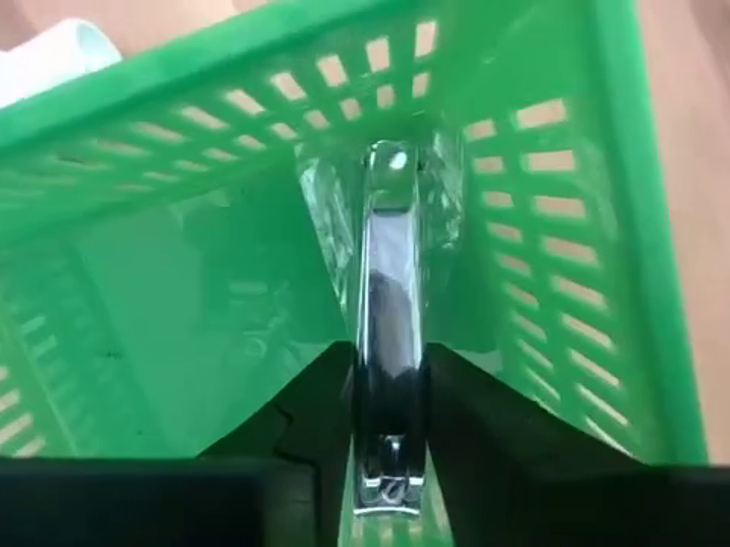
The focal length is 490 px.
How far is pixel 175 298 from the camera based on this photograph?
0.123m

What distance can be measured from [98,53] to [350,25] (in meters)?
0.065

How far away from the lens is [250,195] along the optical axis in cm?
11.6

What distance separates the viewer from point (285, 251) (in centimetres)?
11.8

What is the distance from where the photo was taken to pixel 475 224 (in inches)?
4.50

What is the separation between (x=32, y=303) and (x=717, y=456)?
0.179m

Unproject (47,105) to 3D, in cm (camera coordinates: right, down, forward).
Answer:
(-4.4, -2.3, 6.6)

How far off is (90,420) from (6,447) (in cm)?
2.2

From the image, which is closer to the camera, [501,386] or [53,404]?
[501,386]

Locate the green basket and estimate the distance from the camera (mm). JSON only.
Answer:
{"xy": [171, 289], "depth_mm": 122}

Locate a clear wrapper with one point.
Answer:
(388, 289)

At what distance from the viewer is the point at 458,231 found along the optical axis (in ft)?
0.373

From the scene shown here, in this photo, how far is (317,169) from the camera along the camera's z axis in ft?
0.363

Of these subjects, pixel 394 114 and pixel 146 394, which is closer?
pixel 394 114

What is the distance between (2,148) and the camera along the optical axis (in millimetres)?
68

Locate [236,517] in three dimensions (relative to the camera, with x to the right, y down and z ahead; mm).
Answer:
(-9, 17, 34)

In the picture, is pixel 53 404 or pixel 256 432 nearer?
pixel 256 432

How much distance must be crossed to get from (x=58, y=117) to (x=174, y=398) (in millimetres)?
84

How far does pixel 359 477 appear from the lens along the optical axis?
91mm
